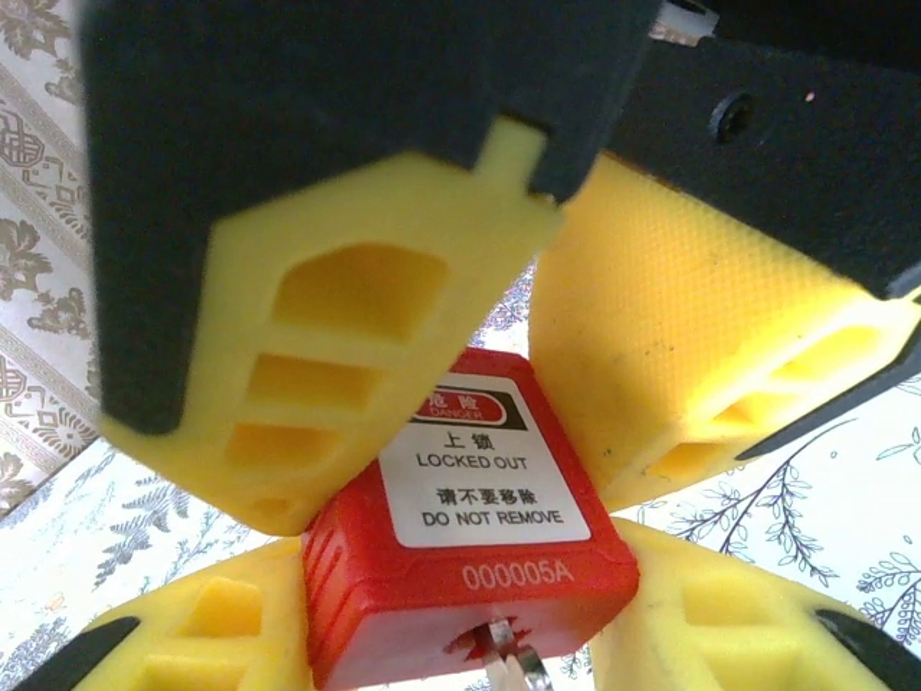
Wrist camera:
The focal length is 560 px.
sideways move needed to align with the key located at (507, 667) (cm)? Return JSON. Use signs: + is right.
Answer:
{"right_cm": 0.3}
how much to move the arm left or right and up or down so it lines up with the white label located at (488, 468)
Give it in cm. Return JSON. Count right and down as positive.
Answer:
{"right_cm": 0.1, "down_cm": -2.4}
Which way should you move, and how far in each direction, so you point directly at the red padlock located at (474, 540) (cm)? Return JSON. Count right and down as positive.
Answer:
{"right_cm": -0.1, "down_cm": -2.3}
